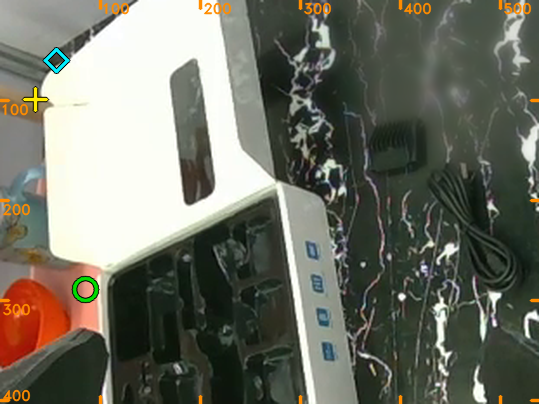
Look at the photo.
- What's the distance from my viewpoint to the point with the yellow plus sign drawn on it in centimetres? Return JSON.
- {"answer_cm": 83.8}
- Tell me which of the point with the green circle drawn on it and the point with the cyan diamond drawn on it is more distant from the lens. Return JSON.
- {"answer": "point with the cyan diamond drawn on it"}
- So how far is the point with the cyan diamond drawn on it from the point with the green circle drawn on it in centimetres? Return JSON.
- {"answer_cm": 40.9}
